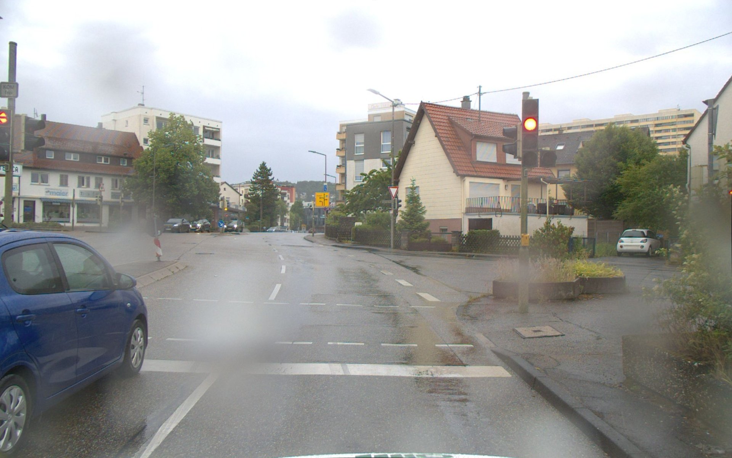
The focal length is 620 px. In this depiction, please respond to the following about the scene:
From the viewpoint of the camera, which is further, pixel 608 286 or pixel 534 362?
pixel 608 286

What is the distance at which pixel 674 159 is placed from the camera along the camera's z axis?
3381 centimetres

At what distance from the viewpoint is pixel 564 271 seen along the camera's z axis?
11.8 m

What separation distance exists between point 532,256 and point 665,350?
7.61m

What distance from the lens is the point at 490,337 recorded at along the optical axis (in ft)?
27.7

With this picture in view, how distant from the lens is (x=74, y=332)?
469 cm

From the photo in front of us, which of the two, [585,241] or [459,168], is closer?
[585,241]

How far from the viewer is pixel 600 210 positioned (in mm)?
46085

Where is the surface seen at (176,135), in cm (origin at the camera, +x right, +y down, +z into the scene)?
(-2445, -1071, 7693)

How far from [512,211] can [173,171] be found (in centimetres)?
5028

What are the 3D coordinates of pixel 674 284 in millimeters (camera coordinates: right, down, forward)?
(2693, 504, 5481)

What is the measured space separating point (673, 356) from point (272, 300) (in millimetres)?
8573

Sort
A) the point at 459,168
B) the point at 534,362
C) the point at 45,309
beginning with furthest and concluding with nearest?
1. the point at 459,168
2. the point at 534,362
3. the point at 45,309

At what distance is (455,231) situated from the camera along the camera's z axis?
3379 cm

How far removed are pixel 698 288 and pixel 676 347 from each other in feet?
2.89

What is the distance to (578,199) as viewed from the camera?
45.7 metres

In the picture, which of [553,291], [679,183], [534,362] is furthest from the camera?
[553,291]

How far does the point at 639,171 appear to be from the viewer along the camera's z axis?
36252 mm

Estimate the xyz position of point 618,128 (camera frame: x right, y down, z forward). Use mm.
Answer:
(18382, -6882, 45889)

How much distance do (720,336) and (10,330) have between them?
195 inches

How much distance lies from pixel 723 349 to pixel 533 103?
6125mm

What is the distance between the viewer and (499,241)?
3454 cm

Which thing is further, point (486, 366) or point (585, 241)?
point (585, 241)
